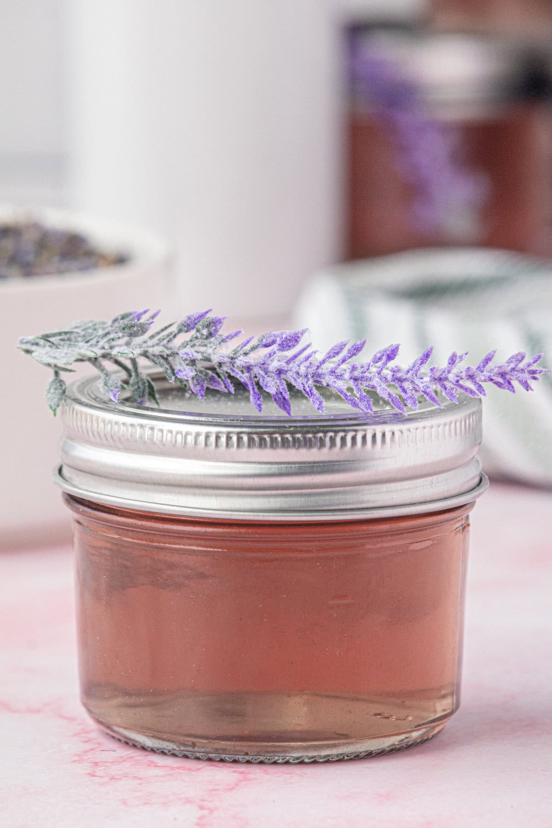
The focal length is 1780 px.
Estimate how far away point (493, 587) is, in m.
0.421
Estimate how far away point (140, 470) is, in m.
0.304
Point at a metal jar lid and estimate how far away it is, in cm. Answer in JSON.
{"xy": [267, 457], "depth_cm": 29.8}
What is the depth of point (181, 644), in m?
0.304
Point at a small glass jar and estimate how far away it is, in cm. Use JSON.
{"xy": [269, 573], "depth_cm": 29.9}
